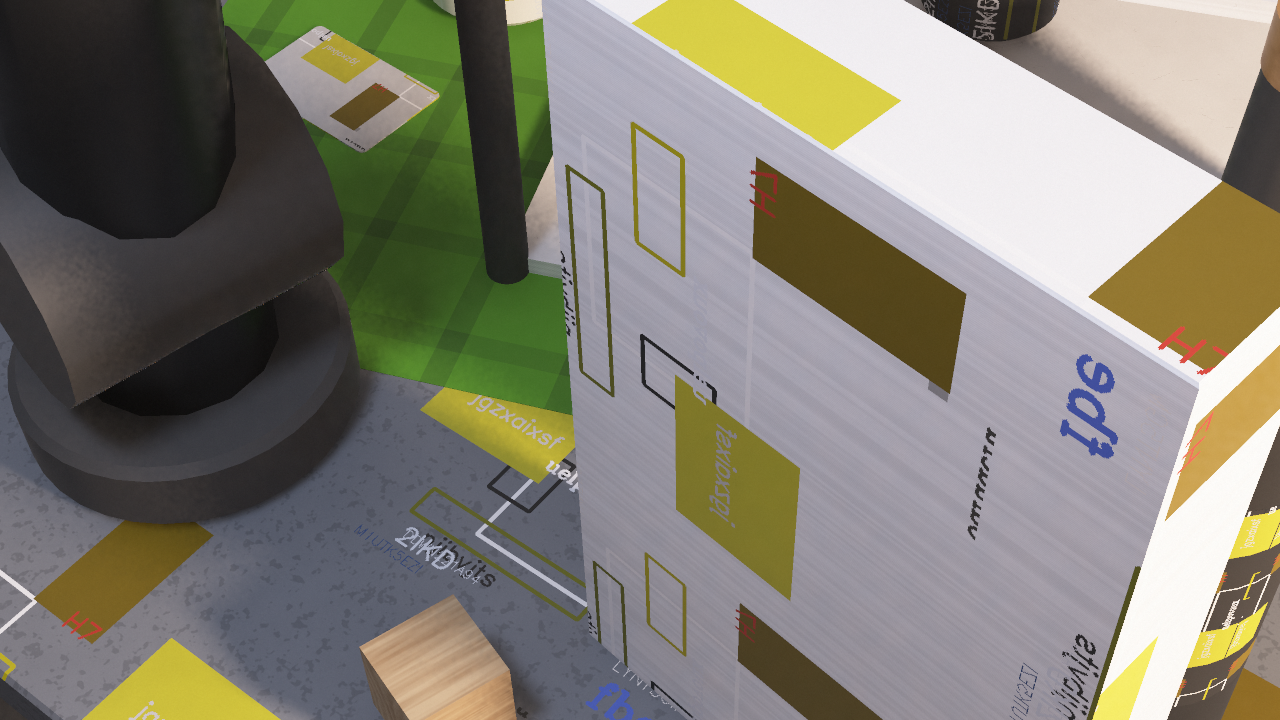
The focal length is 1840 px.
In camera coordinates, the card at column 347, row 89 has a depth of 0.894 m.
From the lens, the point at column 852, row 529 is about 0.497 m away.
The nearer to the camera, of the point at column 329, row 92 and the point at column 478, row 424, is the point at column 478, row 424.
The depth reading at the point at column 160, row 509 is 0.713 m.
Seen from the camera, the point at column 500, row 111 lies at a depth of 0.733 m.
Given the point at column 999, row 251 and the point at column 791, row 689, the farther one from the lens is the point at column 791, row 689.
